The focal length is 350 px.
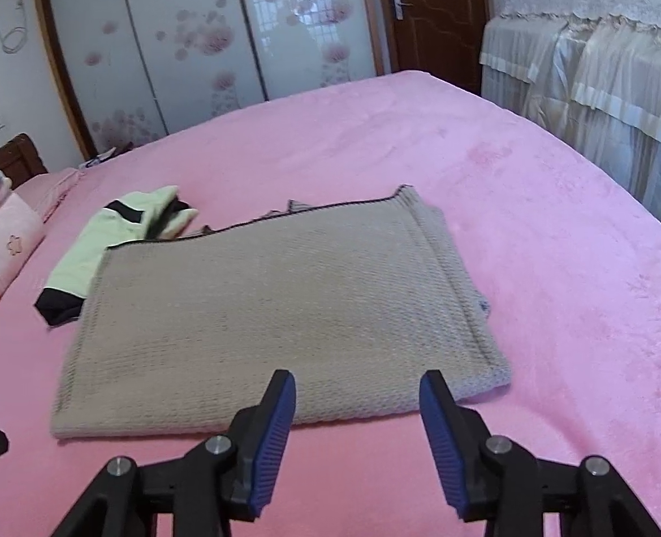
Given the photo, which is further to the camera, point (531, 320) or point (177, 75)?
point (177, 75)

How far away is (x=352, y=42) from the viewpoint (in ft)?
5.769

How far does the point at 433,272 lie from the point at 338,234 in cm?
14.1

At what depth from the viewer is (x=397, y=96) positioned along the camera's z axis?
1006 mm

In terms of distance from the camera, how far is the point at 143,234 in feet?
1.714

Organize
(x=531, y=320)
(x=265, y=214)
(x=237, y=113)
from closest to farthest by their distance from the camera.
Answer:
(x=531, y=320)
(x=265, y=214)
(x=237, y=113)

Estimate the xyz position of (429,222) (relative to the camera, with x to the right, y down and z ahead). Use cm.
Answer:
(12.3, -5.9, 41.8)

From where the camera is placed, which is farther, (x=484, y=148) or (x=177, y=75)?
(x=177, y=75)

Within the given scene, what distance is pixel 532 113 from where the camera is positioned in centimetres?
117.9

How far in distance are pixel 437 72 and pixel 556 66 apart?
1.679 meters

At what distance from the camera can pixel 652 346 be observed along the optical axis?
220 mm

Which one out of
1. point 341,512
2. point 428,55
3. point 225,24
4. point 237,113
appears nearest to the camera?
point 341,512

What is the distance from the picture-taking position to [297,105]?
1183 mm

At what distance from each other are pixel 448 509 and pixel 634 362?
22.0cm

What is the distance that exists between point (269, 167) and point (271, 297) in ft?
1.436

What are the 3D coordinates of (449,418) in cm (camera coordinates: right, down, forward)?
(3.2, 4.1, 8.3)

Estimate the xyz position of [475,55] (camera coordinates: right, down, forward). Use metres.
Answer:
(1.165, -1.822, 2.314)

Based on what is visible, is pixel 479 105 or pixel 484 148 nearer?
pixel 484 148

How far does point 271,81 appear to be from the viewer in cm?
187.1

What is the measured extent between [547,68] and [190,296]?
1458 mm

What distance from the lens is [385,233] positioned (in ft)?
1.392

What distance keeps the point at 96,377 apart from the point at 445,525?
40.6 cm

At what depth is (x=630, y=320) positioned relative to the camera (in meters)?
0.250
